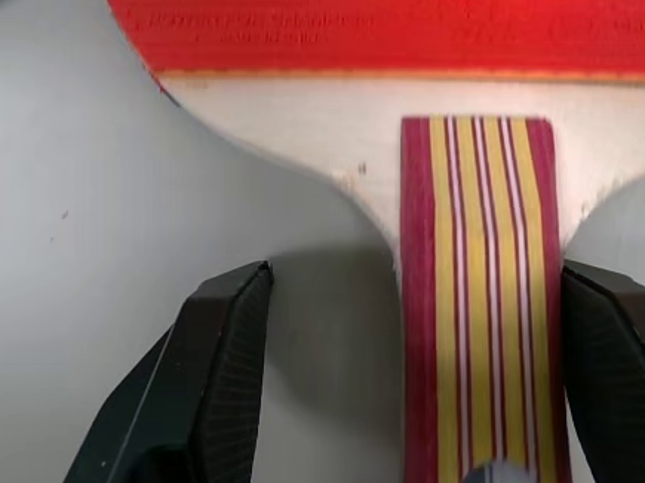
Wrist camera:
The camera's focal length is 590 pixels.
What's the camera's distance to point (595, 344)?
approximately 7.7 cm
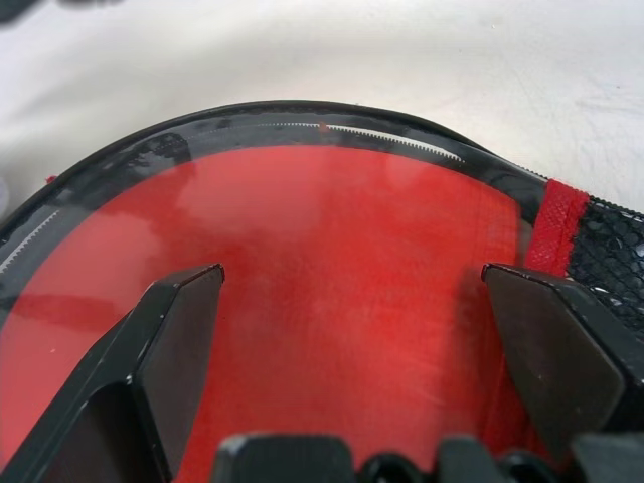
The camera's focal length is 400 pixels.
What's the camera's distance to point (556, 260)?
approximately 10.4 cm
